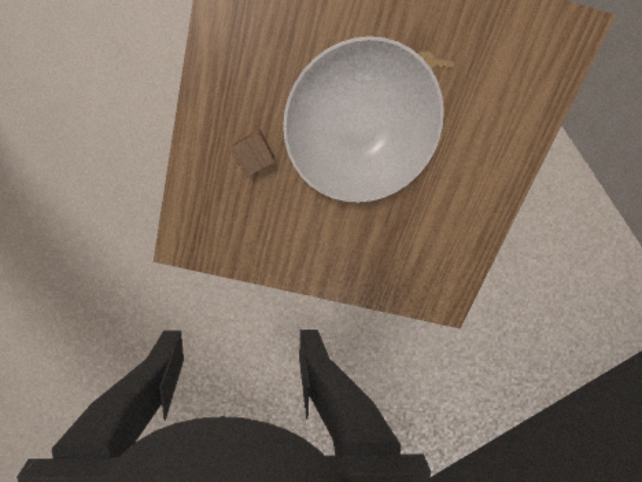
1. Determine whether the block at pixel <253, 153> is located at a distance greater than 0.3 m from the camera. Answer in JSON.
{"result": true}
2. Compute the depth of the bowl at pixel <364, 118> in camera coordinates. (Unit: m) Answer in JSON.
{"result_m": 0.441}
3. How much is the distance from the bowl at pixel <364, 118> to the block at pixel <253, 153> (m)? Answer in JSON.
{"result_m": 0.129}
4. Tell me if the surface at <111, 195> is beyond 0.6 m from the camera. Answer in JSON.
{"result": false}
